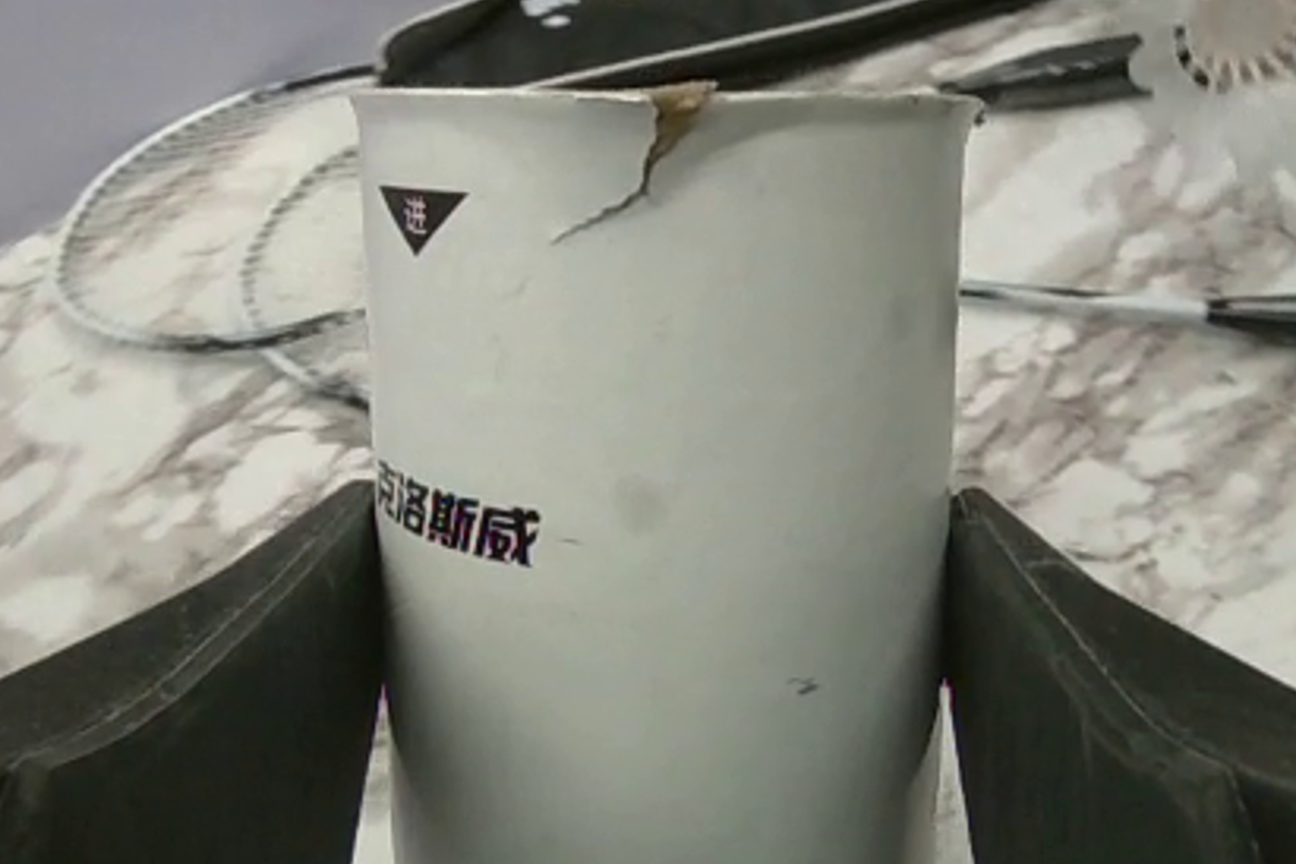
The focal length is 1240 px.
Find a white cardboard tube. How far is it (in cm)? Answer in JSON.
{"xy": [663, 313], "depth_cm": 10.7}
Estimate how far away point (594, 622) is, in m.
0.112
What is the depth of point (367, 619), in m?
0.130
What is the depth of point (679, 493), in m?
0.110
